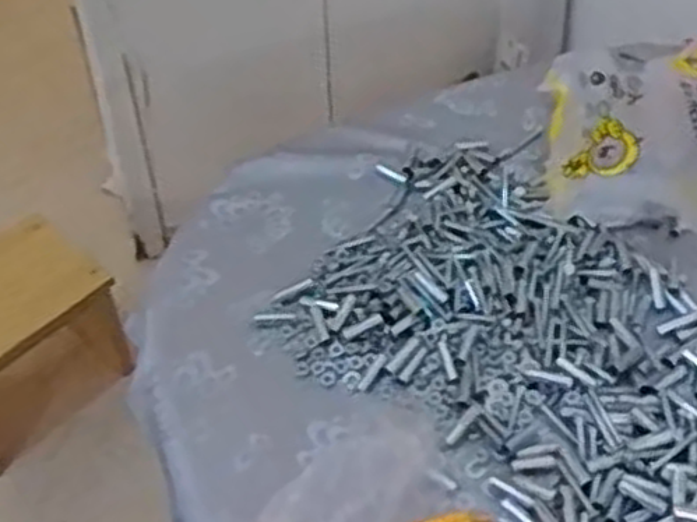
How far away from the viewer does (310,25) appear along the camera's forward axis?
5.672 feet

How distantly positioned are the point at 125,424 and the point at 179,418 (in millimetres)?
893

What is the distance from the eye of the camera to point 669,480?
79.8 cm

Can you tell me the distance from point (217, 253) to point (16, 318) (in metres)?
0.665

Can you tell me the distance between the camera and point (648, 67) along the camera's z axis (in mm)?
1097

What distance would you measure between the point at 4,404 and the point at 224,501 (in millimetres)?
1026

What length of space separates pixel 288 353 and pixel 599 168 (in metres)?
0.355

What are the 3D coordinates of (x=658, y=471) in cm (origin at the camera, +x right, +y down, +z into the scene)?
(25.3, 17.1, 80.4)

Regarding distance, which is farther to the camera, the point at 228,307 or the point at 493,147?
the point at 493,147

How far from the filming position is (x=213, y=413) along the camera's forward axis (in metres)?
0.879

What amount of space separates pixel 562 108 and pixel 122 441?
103.2cm

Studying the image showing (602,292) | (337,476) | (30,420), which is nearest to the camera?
(337,476)

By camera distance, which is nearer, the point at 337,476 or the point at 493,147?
the point at 337,476

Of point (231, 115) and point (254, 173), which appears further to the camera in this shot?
point (231, 115)

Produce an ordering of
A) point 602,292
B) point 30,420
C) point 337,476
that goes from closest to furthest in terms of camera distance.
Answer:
point 337,476 < point 602,292 < point 30,420

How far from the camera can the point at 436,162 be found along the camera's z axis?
1066 mm

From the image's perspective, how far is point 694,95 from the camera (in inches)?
38.22

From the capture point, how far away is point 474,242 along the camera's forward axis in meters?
0.978

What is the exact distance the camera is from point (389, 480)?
796 millimetres

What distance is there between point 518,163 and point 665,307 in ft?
0.786

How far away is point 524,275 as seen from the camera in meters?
0.943

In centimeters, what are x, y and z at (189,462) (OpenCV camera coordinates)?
(-13.7, 17.3, 84.8)

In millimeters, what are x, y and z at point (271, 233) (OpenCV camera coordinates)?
(-79, -29, 1011)
